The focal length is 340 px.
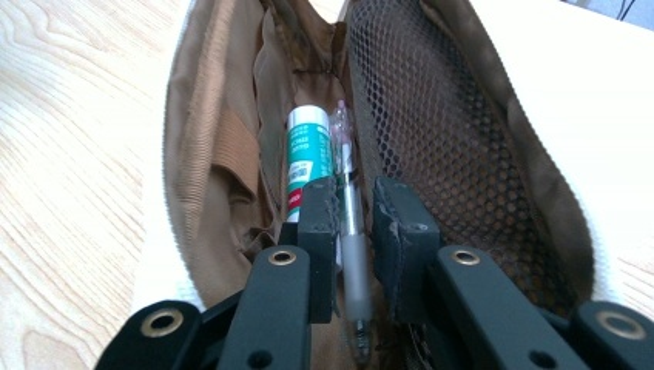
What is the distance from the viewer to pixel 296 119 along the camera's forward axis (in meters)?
0.191

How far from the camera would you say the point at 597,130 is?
0.228m

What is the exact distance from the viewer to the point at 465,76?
12.4 centimetres

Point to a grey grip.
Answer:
[355, 255]

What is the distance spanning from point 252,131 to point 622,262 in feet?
0.648

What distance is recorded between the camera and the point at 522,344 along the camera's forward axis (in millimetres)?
49

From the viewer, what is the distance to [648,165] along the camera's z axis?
0.691 feet

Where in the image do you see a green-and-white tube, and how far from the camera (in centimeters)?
[307,158], 17.4 centimeters

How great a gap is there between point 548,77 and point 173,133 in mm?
287

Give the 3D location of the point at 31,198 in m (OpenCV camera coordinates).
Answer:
(-0.167, 0.007, 0.189)

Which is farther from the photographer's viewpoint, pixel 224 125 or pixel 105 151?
pixel 105 151

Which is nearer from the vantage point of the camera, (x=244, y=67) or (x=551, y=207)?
(x=551, y=207)

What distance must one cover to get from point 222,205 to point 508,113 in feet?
0.263

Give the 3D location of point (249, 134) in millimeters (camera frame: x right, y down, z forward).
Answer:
(-26, -17, 113)

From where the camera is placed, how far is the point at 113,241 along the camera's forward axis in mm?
174

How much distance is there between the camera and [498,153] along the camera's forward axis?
0.103 metres

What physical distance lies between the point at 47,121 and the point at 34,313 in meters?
0.134

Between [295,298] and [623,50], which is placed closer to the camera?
[295,298]

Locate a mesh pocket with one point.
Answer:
(455, 139)

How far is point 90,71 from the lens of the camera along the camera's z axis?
0.252m
